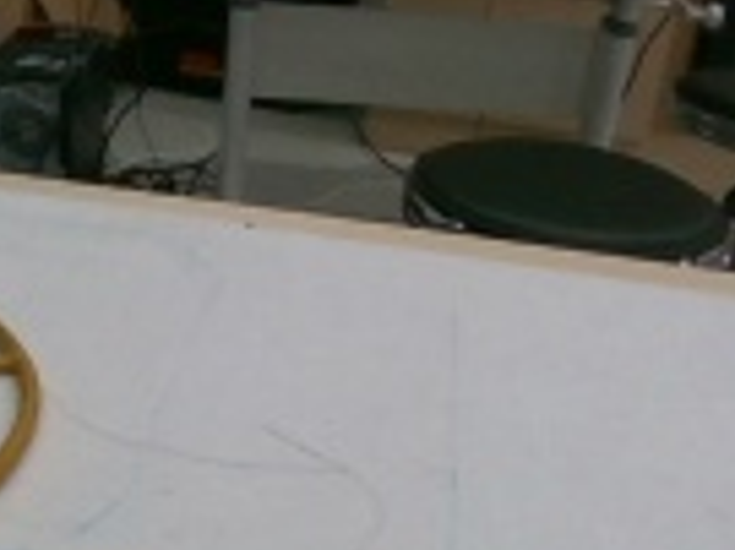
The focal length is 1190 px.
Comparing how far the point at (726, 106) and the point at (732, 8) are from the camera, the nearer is the point at (726, 106).
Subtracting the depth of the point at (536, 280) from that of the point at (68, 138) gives 1.36 meters.
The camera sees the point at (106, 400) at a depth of 0.29 meters.
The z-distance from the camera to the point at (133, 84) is 2.81 meters.
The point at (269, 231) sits 0.41 meters from the camera.
